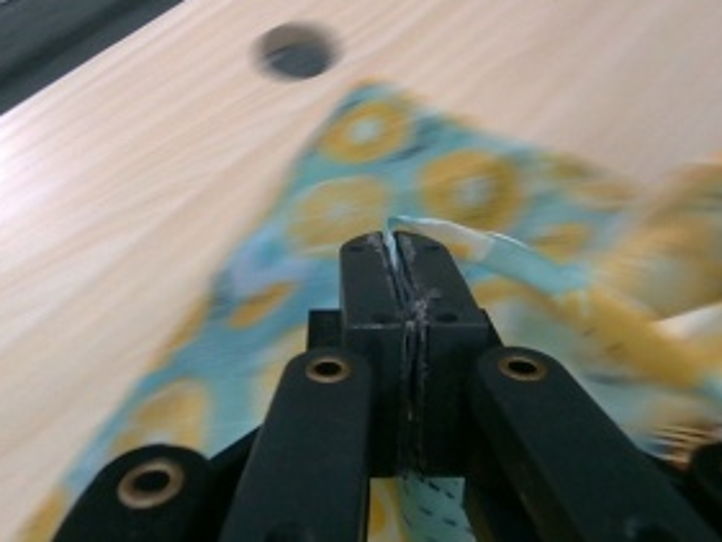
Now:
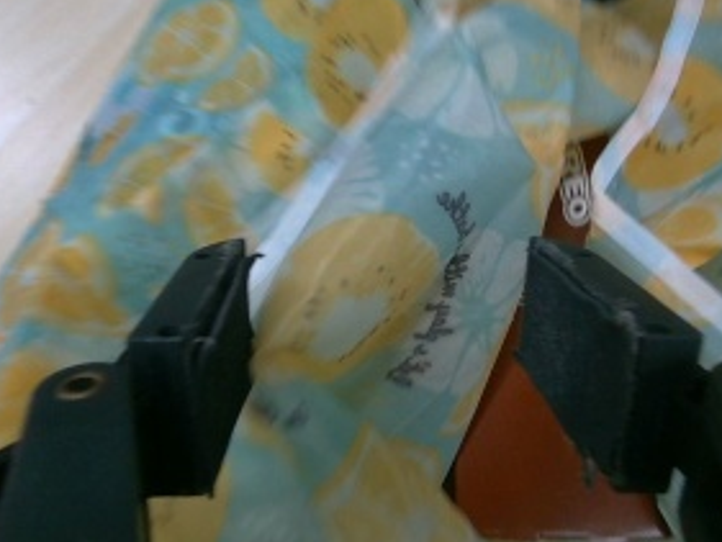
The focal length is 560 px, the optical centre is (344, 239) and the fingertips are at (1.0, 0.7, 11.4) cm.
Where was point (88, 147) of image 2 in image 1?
[223, 306]
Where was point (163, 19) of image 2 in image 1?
[309, 184]
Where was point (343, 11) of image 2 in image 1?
[496, 215]
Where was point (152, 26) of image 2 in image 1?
[297, 189]
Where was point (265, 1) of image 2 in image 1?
[421, 189]
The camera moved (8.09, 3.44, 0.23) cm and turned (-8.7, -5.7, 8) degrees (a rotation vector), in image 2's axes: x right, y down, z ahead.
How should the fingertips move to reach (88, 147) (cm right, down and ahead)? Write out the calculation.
In image 1: (223, 306)
Lens distortion: small
Corrected for the turn = (223, 306) rotated by (8.7, 5.7, -8) degrees = (285, 232)
Shift in x = 285 - 88 = 197 px
Pixels from centre = 285 - 344 = -59 px
Depth = (focal length × move right - pixels from centre × move ahead) / shift = (560 × 8.09 - (-59) × 0.23) / 197 = (4530.4 - (-13.57)) / 197 = 4543.97 / 197 = 23.1 cm
Right of the camera = (x - centre x) × depth / focal length = (88 - 344) × 23.1 / 560 = -10.6 cm
Down from the camera = (y - centre y) × depth / focal length = (147 - 239) × 23.1 / 560 = -3.8 cm
From the fingertips = (right, down, depth) - fingertips = (-10.6, -3.8, 23.1) - (1.0, 0.7, 11.4) = (-11.6, -4.5, 11.7) cm
Between the fingers? no
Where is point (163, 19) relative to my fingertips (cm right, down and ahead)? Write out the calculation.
In image 1: (309, 184)
Lens distortion: small
Corrected for the turn = (309, 184) rotated by (8.7, 5.7, -8) degrees = (351, 98)
Shift in x = 351 - 163 = 188 px
Pixels from centre = 351 - 344 = 7 px
Depth = (focal length × move right - pixels from centre × move ahead) / shift = (560 × 8.09 - 7 × 0.23) / 188 = (4530.4 - 1.61) / 188 = 4528.79 / 188 = 24.1 cm
Right of the camera ≈ -7.9 cm
Down from the camera ≈ -9.6 cm
From the fingertips = (right, down, depth) - fingertips = (-7.9, -9.6, 24.1) - (1.0, 0.7, 11.4) = (-8.9, -10.3, 12.7) cm
Between the fingers? no
